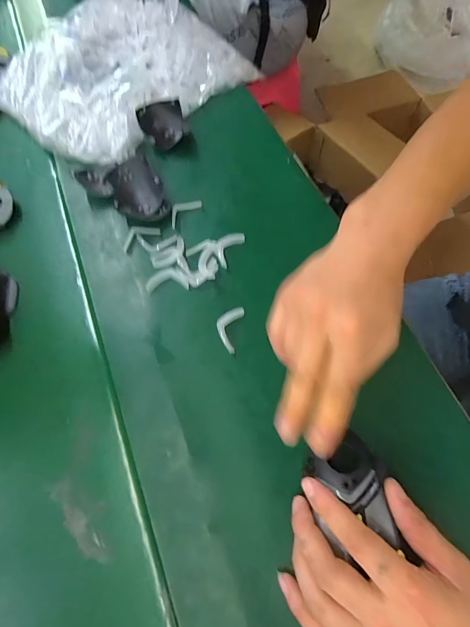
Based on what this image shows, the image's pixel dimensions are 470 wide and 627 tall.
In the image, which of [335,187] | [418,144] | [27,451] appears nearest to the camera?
[418,144]

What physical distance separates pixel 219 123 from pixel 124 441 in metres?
0.422

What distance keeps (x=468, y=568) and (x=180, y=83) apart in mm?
620

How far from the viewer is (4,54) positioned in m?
0.507

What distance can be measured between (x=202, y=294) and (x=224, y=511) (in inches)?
8.21

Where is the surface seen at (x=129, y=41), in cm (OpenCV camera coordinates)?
(-16.6, -42.5, 51.2)

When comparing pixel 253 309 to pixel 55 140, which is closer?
pixel 253 309

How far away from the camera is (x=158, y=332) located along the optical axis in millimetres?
349

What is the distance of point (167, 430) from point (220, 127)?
39.9 cm

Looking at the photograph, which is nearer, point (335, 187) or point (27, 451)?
point (27, 451)

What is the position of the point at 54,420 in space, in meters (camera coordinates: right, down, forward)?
(-0.381, 0.225, 0.691)

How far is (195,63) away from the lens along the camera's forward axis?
1.553 feet

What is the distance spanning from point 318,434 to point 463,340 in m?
0.268

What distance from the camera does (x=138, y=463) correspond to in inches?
11.94

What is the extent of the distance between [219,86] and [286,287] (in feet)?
1.203

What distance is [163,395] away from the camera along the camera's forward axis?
0.322m

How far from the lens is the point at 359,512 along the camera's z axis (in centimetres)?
24.7

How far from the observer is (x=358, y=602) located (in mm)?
218

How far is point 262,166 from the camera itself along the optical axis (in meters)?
0.432

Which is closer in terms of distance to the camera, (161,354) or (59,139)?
(161,354)

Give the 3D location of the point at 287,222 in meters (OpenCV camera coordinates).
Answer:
(0.065, -0.112, 0.402)

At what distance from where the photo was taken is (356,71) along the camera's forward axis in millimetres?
1541

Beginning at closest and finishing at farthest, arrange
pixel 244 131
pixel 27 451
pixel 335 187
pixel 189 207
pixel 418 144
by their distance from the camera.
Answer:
pixel 418 144, pixel 189 207, pixel 244 131, pixel 27 451, pixel 335 187
